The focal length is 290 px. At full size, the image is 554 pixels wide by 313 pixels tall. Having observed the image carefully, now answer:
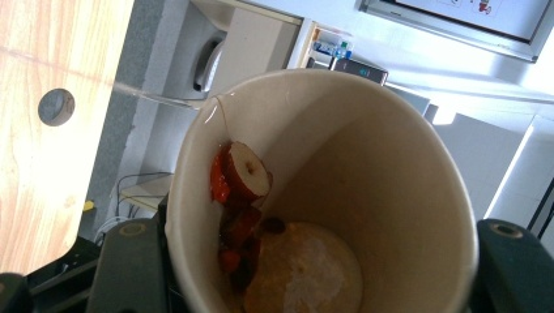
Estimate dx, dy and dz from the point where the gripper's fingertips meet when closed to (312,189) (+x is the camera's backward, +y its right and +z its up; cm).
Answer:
(-2.9, 0.9, -1.0)

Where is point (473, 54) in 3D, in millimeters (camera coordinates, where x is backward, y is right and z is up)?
(-1241, 871, 451)

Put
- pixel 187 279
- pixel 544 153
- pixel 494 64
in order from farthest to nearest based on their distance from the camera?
1. pixel 544 153
2. pixel 494 64
3. pixel 187 279

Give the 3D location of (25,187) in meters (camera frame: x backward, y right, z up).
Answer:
(-0.351, -0.313, -0.039)

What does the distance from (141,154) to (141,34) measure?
0.68 meters

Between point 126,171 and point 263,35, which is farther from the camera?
point 126,171

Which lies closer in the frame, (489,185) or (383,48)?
(383,48)

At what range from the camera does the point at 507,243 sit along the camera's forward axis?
6.2 centimetres

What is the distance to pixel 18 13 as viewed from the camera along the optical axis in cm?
28.0

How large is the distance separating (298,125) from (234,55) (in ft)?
4.71

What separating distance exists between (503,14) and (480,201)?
190.3 centimetres

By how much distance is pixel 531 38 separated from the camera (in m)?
1.19

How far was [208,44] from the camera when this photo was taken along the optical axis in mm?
1928

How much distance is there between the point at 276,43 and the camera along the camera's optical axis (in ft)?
4.59

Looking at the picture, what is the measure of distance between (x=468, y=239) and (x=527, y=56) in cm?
159.5

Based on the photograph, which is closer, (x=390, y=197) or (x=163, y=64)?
(x=390, y=197)

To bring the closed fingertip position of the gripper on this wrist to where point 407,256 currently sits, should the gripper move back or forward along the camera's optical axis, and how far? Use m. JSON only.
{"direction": "back", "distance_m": 0.025}

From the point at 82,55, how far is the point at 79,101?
6.1 centimetres

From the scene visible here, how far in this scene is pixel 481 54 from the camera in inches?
48.64

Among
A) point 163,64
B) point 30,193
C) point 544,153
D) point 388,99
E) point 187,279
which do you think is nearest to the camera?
point 187,279

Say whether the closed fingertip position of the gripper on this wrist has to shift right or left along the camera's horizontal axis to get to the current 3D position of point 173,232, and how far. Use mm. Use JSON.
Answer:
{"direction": "left", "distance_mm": 33}

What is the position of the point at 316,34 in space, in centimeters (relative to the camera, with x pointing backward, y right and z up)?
(-141.6, 20.4, 61.0)

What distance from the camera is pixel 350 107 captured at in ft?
0.32

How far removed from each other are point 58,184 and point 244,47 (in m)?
1.20

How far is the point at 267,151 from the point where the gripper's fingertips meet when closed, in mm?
16

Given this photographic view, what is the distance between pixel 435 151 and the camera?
0.08 meters

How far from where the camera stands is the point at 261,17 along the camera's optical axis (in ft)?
4.59
